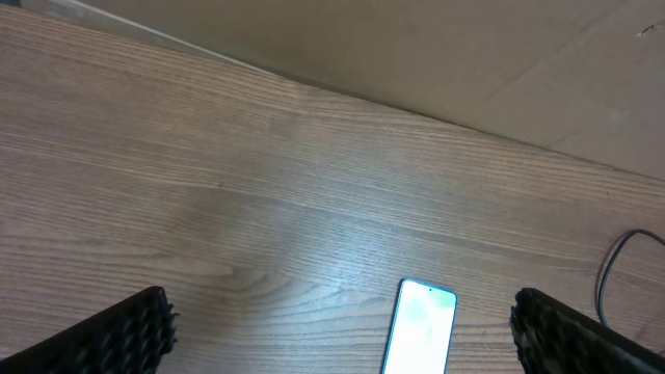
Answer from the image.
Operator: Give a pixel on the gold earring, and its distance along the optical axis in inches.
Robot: This image doesn't seem to have a gold earring in it.
Operator: What is the depth value of the spot at pixel [122, 198]?
Robot: 15.2 inches.
